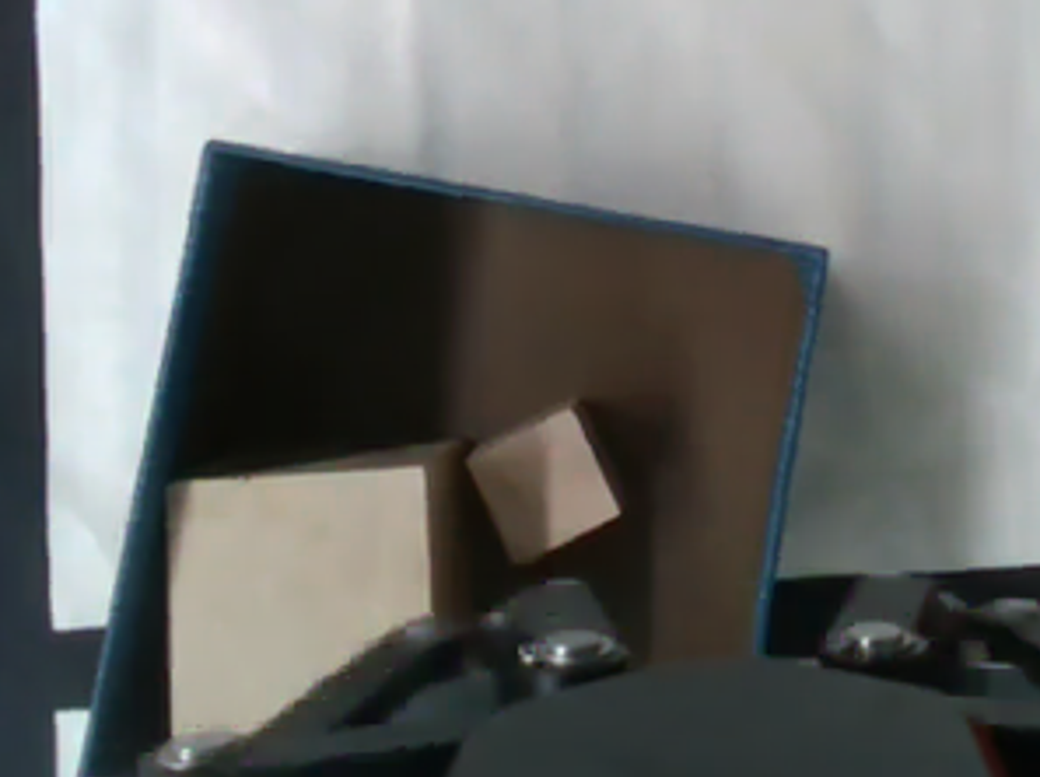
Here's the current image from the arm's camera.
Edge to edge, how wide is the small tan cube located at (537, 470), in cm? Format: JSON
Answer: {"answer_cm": 3.0}
